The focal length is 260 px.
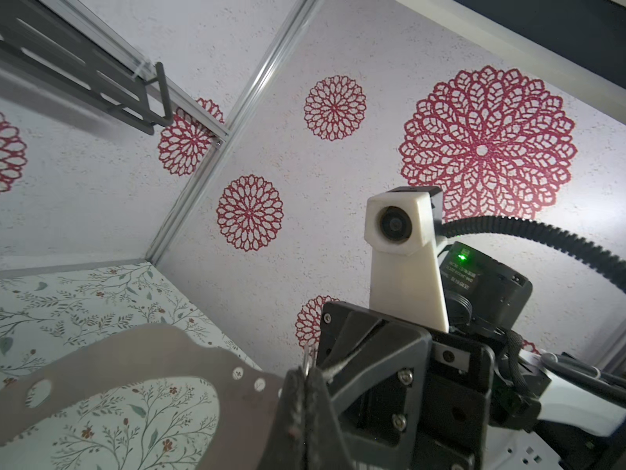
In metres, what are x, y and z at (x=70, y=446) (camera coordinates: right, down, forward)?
(-0.298, 0.244, 0.313)

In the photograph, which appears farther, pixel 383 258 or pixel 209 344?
pixel 209 344

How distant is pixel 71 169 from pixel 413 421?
0.638m

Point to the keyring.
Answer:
(308, 361)

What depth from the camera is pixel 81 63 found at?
339 mm

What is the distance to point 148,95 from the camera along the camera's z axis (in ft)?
1.591

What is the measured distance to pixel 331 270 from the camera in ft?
2.355

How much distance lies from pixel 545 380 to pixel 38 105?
2.405ft

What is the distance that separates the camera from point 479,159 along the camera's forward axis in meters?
0.653

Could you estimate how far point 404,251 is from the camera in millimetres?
157

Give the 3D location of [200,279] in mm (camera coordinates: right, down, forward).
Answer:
(-343, 126, 787)

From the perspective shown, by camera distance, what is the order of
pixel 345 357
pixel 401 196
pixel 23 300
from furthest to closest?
pixel 23 300 > pixel 401 196 > pixel 345 357

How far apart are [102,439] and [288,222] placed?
53.6cm

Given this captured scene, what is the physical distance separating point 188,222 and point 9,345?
48.1 cm

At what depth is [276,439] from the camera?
0.218 feet

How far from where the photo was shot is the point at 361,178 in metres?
0.706

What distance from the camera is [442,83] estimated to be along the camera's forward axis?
0.669 m

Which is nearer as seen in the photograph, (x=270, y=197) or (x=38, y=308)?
(x=38, y=308)
